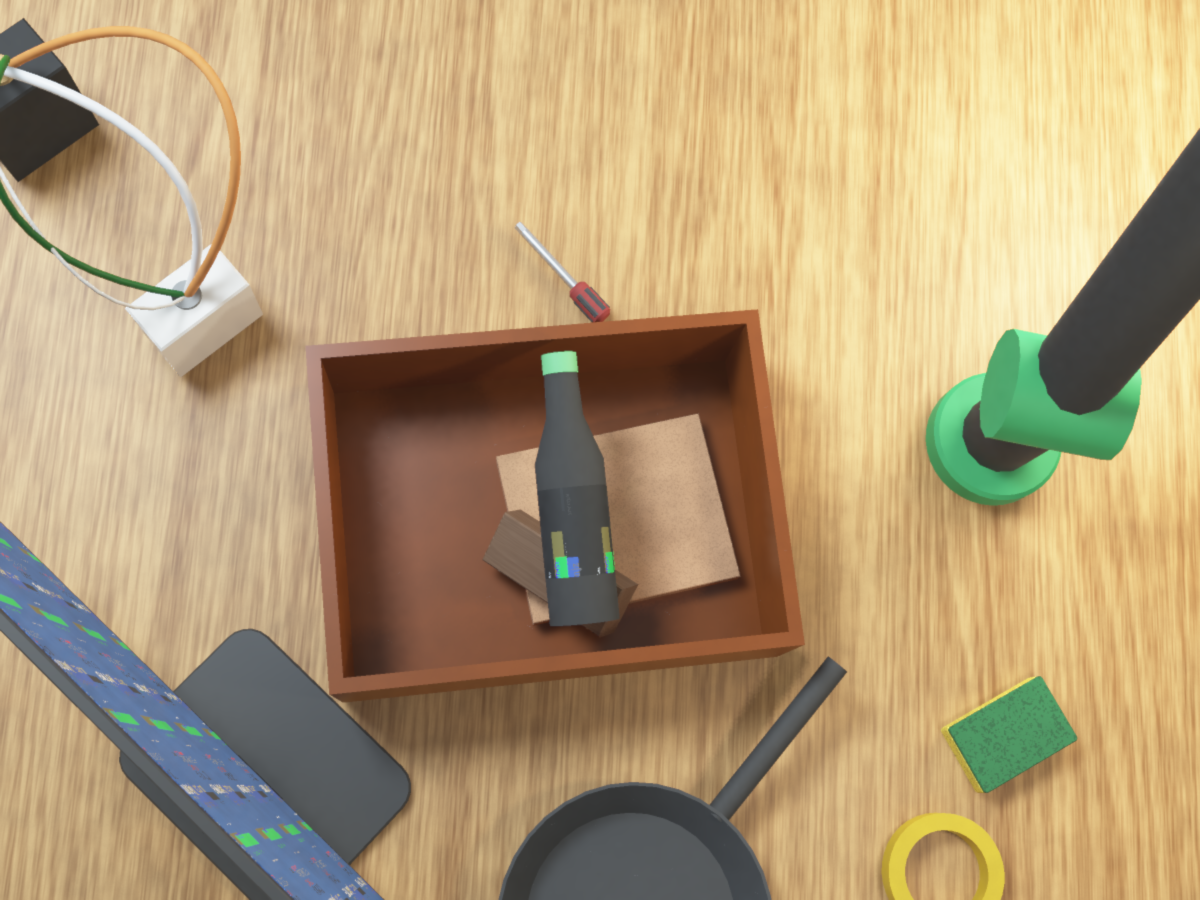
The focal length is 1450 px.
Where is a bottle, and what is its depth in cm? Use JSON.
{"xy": [573, 505], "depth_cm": 121.7}
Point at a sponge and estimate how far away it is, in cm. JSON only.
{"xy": [1009, 734], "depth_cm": 132.2}
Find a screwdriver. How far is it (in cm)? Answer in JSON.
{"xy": [578, 290], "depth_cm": 139.2}
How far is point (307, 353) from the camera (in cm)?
125.6
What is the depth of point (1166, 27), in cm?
153.2
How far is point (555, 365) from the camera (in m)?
1.239
